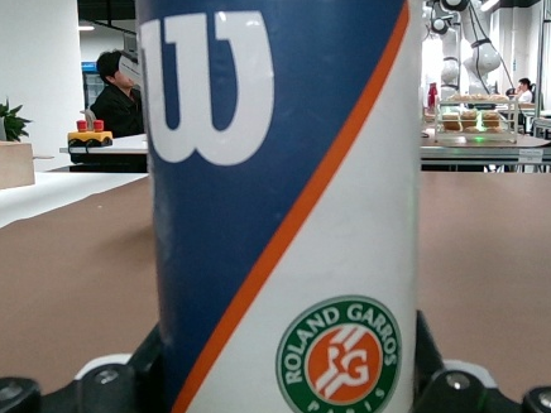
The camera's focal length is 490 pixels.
In camera coordinates, the can seen at (278, 11) has a depth of 0.089 meters.
